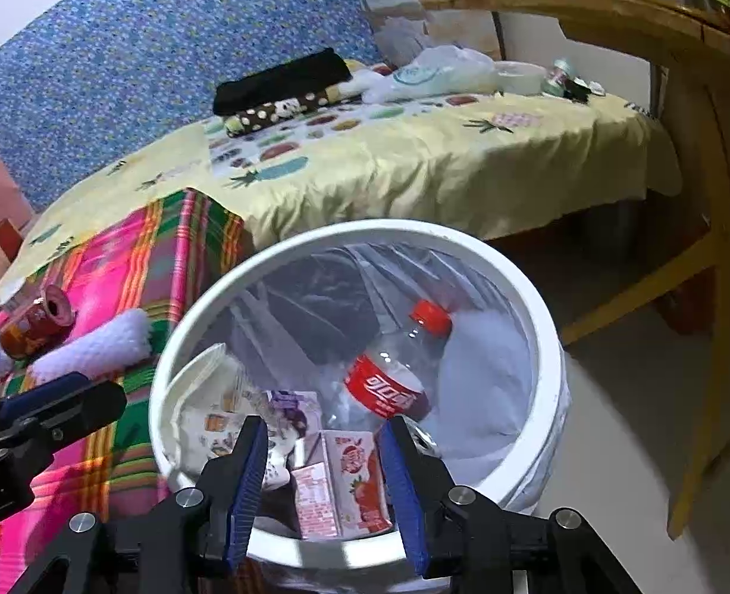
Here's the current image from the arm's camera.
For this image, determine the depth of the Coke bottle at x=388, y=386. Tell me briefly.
Its depth is about 26.5 cm.
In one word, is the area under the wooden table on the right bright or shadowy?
Shadowy
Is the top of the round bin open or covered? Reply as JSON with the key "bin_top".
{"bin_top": "open"}
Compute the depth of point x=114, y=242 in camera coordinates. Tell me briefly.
I'd say 39.4 cm.
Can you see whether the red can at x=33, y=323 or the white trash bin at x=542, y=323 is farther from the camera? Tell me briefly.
My answer is the red can.
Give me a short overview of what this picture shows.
A robot's black gripper reaches towards a lined round bin holding a plastic bottle, small cartons and other rubbish. A brightly checked cloth is to the left, and behind the bin is a bed with a pale yellow patterned cover. Part of a wooden table is on the right.
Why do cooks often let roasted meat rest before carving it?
Resting lets the meat hold on to more of its juices when it is cut.
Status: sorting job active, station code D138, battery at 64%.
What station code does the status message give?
Station code D138
